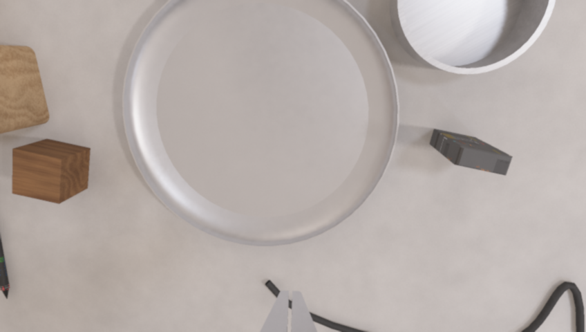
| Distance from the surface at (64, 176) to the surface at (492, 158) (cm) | 30.7 centimetres |
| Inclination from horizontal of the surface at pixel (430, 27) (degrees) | 0° |
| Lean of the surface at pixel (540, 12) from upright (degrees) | 1° |
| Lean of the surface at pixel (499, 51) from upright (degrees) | 2° |
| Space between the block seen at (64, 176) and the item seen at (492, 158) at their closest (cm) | 27.9 centimetres |
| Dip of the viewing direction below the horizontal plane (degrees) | 75° |
